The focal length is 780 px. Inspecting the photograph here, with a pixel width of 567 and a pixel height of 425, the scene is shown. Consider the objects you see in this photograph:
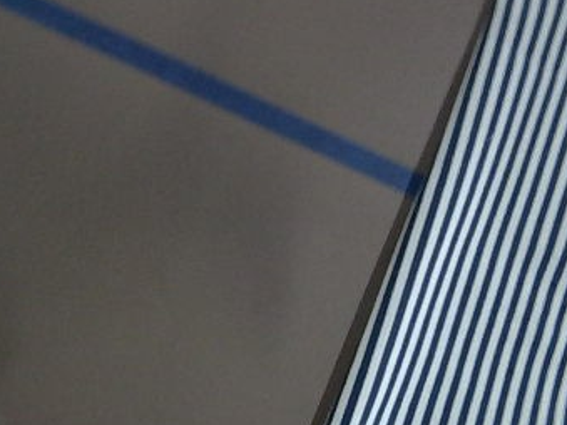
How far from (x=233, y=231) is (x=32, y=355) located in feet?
0.244

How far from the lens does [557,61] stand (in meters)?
0.290

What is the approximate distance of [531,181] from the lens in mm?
283

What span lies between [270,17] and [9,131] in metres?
0.093

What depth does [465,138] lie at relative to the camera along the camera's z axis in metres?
0.278

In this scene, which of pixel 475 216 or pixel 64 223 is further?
pixel 475 216

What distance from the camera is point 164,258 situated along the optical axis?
25.0cm

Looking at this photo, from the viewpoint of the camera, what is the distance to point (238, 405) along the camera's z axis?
24.6cm

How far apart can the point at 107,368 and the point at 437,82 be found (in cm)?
14.7

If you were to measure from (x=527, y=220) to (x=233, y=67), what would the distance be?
0.118 meters

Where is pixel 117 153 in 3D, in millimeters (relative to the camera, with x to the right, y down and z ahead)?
(-53, -19, 253)

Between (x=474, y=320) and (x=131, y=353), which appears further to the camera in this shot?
(x=474, y=320)

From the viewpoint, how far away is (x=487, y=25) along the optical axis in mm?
284

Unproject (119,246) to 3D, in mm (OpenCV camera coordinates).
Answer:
(-52, 11, 249)

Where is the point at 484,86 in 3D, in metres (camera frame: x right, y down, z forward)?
(0.071, -0.045, 0.282)

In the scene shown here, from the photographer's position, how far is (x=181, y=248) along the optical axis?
0.825 feet

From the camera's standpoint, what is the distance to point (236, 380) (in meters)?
0.247

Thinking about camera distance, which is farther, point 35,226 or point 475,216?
point 475,216

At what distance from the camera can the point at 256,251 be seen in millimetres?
255
